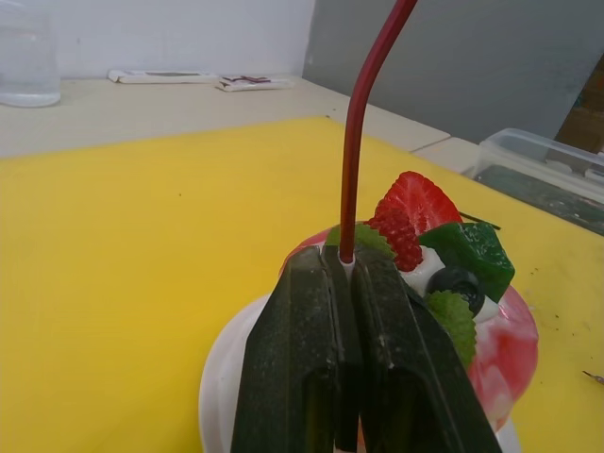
Operator: Distance of the short dark match at (593, 377) from camera < 20 inches? (yes/no)
Robot: Yes.
Operator: What's the distance from my viewpoint to the strawberry at (411, 202)? Report lengths in inches. Number only.
Robot: 4.7
Operator: which one is more distant the thin dark red candle at (356, 142) or the spot at pixel (598, 335)
Robot: spot at pixel (598, 335)
Operator: How far back from the lens is the spot at pixel (484, 192)? Report lengths in inches. Number only.
Robot: 15.8
Operator: What is the true 3D distance from the thin dark red candle at (356, 142) to the strawberry at (411, 202)? Report lengths in inches. Number only.
Robot: 1.8
Operator: Need depth of the spot at pixel (290, 271) from the camera. Report lengths in inches. Number only.
Robot: 3.0
Operator: Is the spot at pixel (265, 335) less than 2 inches away from where the picture was taken? (yes/no)
Robot: No.
